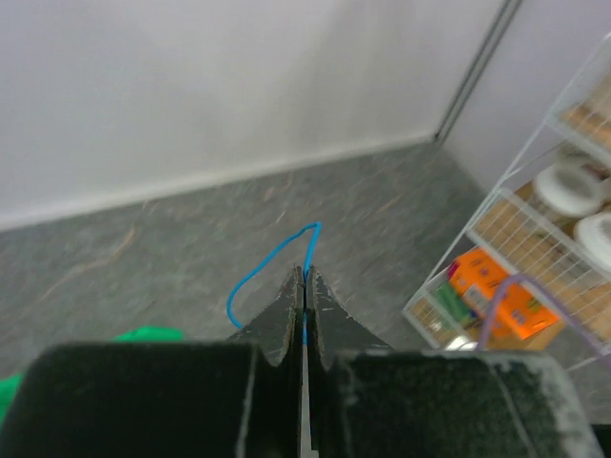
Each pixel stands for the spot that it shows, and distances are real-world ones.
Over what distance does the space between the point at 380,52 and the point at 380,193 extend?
0.284 m

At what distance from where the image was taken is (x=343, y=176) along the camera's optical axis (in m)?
0.836

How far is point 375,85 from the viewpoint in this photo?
0.785 m

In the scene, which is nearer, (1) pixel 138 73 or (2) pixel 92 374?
(2) pixel 92 374

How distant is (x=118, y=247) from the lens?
64.4 centimetres

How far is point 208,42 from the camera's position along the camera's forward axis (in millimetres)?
567

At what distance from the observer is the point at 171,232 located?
0.678m

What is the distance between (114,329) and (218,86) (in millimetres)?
423

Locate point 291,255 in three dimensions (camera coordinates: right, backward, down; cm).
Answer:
(-3.6, -68.9, 4.7)

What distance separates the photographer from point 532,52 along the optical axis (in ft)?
2.438

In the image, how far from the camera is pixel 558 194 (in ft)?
1.338

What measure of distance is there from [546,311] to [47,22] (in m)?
0.789

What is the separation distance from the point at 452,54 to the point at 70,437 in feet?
3.082

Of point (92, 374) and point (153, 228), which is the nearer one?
point (92, 374)

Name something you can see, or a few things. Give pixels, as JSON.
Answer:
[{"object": "blue wire", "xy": [309, 254]}]

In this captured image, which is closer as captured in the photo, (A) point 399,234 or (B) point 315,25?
(B) point 315,25

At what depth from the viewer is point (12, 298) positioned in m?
0.564

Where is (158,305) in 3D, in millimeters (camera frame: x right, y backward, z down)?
(-243, -593, 121)
